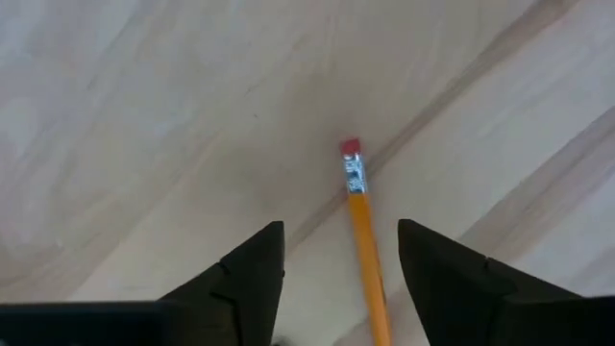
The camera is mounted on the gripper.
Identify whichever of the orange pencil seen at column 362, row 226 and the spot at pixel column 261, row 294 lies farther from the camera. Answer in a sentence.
That's the orange pencil seen at column 362, row 226.

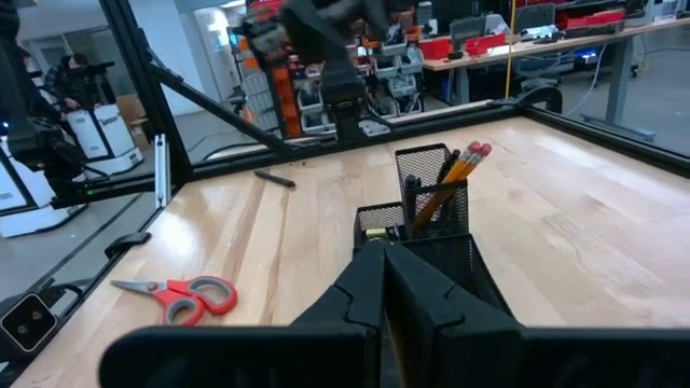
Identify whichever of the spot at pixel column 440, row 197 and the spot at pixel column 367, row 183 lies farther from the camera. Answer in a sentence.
That's the spot at pixel column 367, row 183.

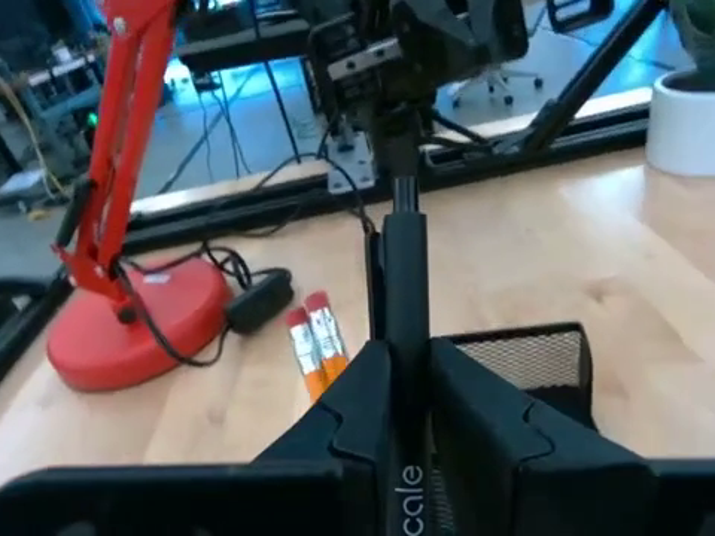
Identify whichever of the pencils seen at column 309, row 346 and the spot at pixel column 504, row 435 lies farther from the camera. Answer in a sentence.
That's the pencils seen at column 309, row 346.

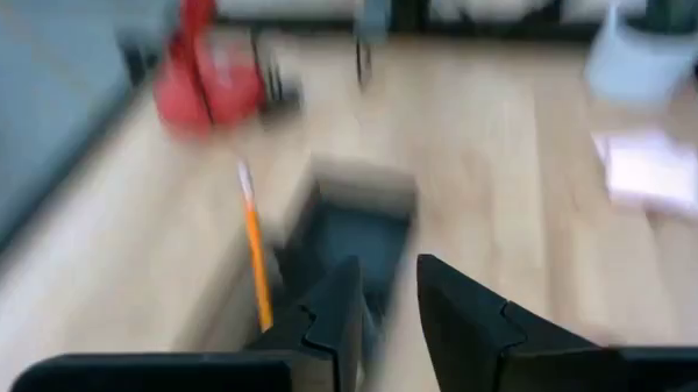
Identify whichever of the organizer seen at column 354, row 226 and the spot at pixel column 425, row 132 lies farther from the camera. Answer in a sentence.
That's the spot at pixel column 425, row 132.

